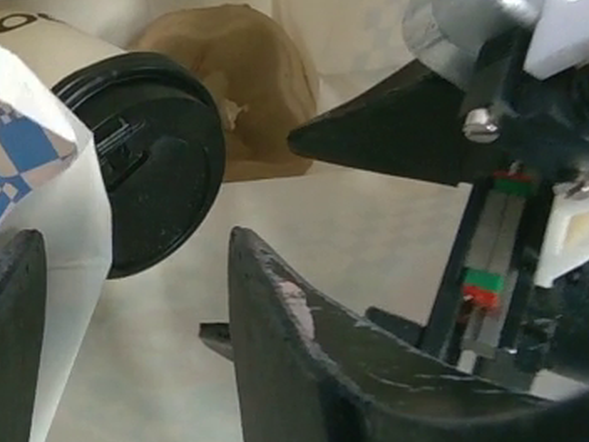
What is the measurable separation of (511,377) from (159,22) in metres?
0.283

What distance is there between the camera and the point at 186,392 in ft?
1.314

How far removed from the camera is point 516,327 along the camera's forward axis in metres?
0.174

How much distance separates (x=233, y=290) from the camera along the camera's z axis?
5.68 inches

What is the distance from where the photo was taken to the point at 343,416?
0.235ft

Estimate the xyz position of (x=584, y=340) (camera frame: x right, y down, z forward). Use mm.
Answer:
(67, 28, 191)

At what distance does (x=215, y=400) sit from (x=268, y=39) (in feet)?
0.667

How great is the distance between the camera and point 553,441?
0.044 metres

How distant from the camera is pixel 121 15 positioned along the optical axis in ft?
1.230

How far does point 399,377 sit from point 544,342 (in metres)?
0.106

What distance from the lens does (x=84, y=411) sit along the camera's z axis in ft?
1.190

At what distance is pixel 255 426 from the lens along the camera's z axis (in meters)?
0.121

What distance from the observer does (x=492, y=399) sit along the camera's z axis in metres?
0.075

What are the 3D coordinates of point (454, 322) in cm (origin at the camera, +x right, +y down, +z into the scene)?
(3.4, 2.2, 17.6)

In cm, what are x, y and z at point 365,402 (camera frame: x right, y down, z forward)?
(0.6, 1.6, 6.9)
